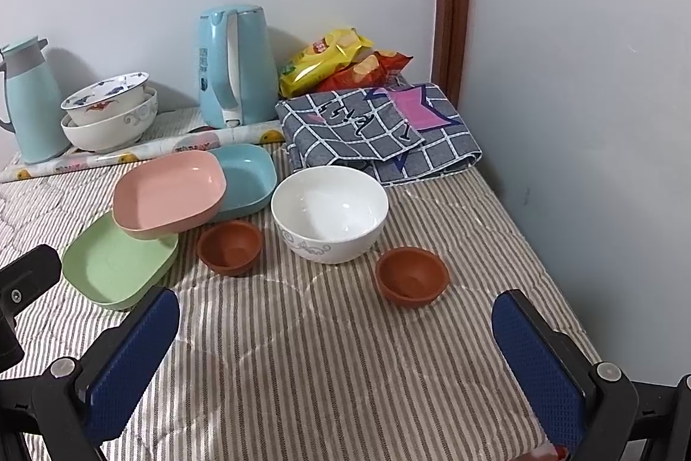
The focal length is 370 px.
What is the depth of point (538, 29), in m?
0.471
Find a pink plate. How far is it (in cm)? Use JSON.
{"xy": [171, 194], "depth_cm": 43.6}
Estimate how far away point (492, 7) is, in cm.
57.4
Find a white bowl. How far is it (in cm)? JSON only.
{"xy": [330, 212], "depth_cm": 42.7}
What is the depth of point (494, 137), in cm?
66.7
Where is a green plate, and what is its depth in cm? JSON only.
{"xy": [111, 266], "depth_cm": 37.4}
